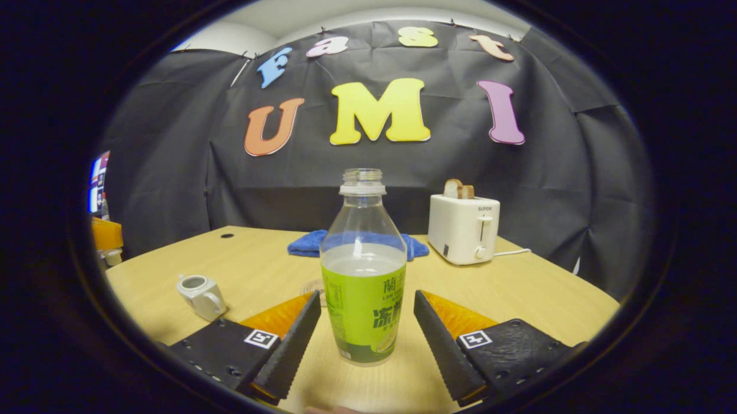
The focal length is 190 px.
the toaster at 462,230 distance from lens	0.356m
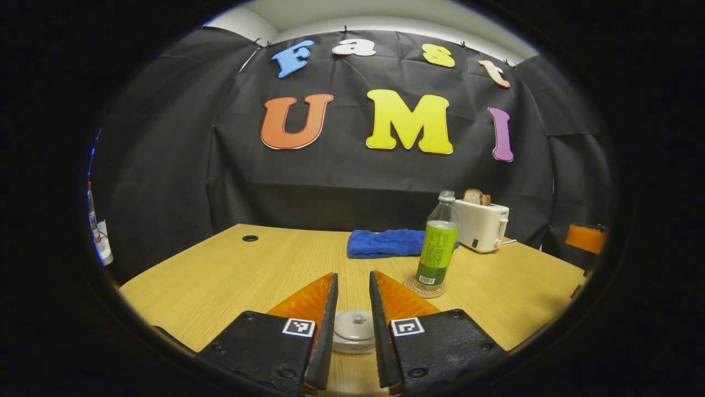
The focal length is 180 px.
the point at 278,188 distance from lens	0.626m
